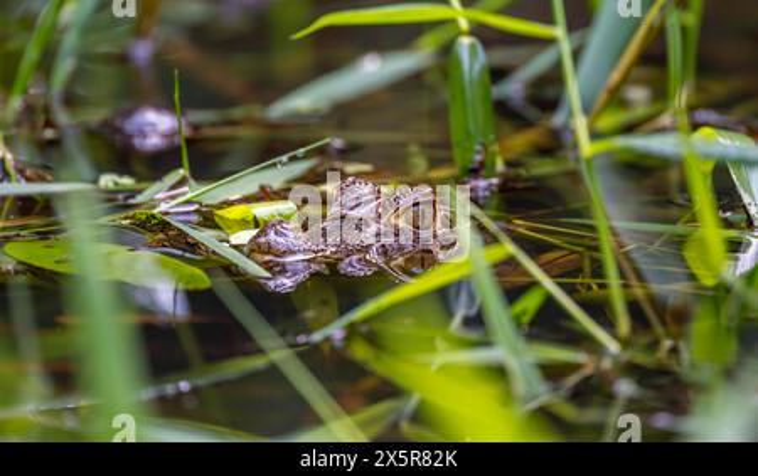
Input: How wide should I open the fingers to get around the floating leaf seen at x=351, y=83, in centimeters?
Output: 2.1 centimetres.
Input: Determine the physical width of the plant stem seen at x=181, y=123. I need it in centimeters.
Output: 0.3 centimetres.
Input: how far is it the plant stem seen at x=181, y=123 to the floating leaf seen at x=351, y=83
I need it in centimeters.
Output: 28.3 centimetres.
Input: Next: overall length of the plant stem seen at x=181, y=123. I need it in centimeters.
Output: 5.5 centimetres.
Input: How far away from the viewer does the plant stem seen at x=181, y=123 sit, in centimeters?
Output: 81.9 centimetres.
